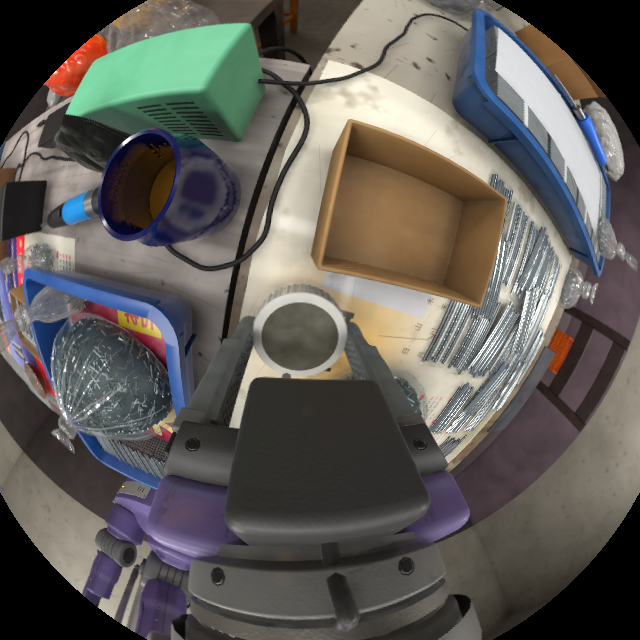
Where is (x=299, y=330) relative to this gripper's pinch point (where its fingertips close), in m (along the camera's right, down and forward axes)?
(0.002, 0.000, -0.020)

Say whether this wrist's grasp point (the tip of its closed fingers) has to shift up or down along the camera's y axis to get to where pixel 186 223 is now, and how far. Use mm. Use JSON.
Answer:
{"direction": "up", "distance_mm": 58}

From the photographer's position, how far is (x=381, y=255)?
17.7 cm

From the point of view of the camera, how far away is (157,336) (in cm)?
18.5

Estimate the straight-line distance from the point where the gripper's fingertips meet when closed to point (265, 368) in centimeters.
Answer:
7.5

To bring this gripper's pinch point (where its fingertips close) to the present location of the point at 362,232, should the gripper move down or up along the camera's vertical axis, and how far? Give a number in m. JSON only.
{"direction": "up", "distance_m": 0.079}

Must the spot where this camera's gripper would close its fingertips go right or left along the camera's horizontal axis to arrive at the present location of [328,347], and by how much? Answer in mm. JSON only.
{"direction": "right", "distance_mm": 22}

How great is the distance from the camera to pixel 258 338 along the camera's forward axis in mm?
148

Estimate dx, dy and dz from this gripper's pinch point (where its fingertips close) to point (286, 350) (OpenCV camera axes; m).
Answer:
(-0.008, 0.015, -0.015)

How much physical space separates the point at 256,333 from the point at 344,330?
0.061 m

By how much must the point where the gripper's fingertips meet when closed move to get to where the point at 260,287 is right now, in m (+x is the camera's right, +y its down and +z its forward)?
(-0.035, -0.035, 0.014)

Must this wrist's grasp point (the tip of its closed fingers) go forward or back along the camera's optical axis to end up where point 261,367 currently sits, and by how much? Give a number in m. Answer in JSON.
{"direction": "forward", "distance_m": 0.046}

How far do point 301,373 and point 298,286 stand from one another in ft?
0.213

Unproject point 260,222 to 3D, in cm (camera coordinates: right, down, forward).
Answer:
(-4.8, -7.9, 16.0)

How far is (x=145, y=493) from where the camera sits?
30.5 centimetres

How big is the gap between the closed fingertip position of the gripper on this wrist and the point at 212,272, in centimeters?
9.1

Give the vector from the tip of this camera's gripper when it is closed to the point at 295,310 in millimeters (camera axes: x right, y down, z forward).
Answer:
(0, -13, -26)

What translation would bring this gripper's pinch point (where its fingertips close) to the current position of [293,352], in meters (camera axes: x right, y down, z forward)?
(-0.003, 0.016, -0.014)

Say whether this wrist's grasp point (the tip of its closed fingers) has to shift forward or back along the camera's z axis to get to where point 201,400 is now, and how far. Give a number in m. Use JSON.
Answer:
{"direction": "back", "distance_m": 0.093}
